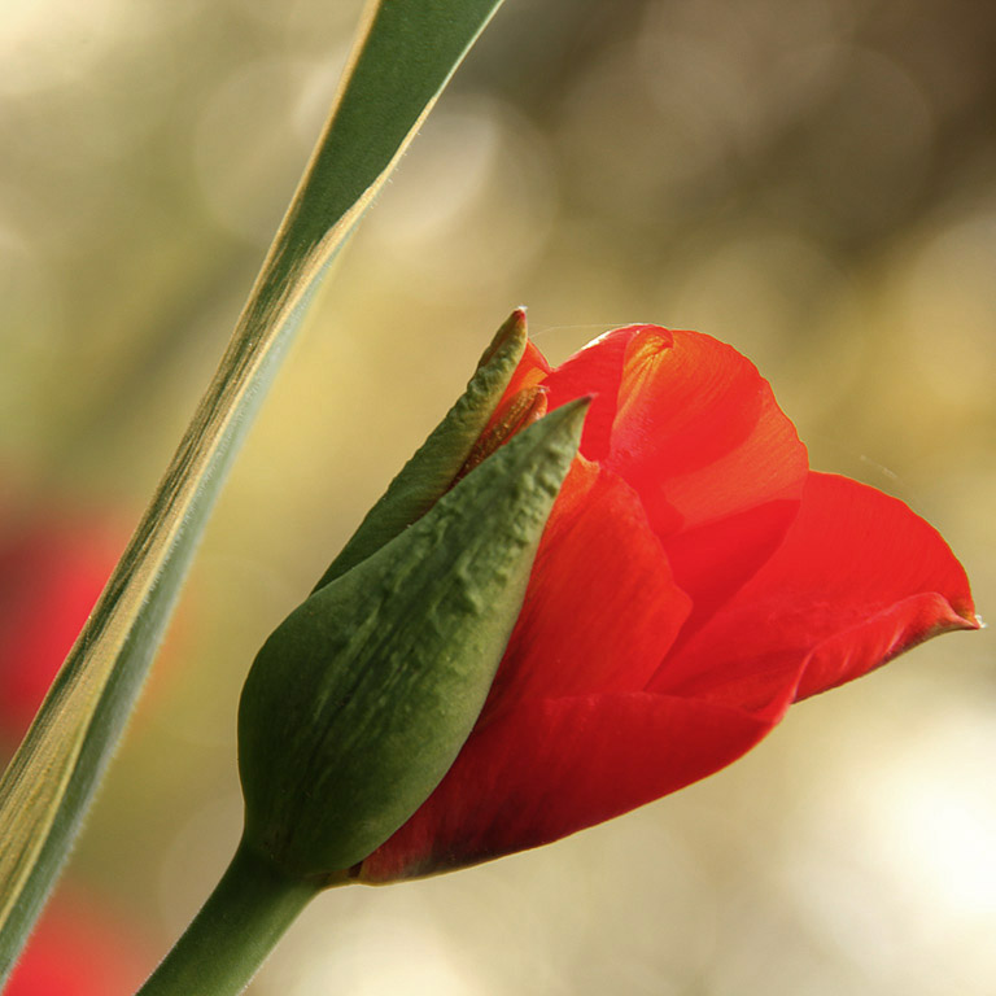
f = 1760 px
Prompt: The green leaf sheath at (394, 663) — depth?
A) 143 mm
B) 66 mm
Response: A

Prompt: The red tulip flower at (671, 602): how wide?
A) 23 mm
B) 36 mm
Response: B

Prompt: Give me a length estimate for the green leaf sheath at (394, 663).
A) 45 mm
B) 31 mm
Response: A

Prompt: Report the depth value at the red tulip flower at (671, 602).
A) 441 mm
B) 155 mm
C) 261 mm
D) 744 mm
Response: B

